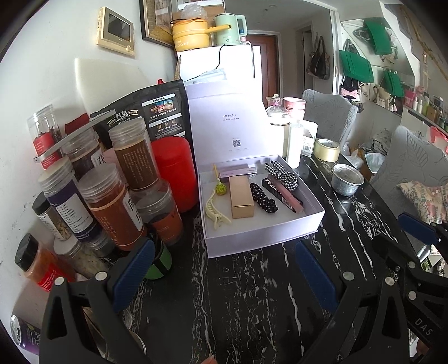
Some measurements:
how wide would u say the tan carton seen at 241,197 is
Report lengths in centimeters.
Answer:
4.4
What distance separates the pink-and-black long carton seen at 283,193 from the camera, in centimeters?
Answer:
36.2
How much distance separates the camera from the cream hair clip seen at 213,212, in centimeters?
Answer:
34.8
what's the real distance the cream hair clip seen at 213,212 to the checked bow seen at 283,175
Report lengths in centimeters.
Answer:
18.2
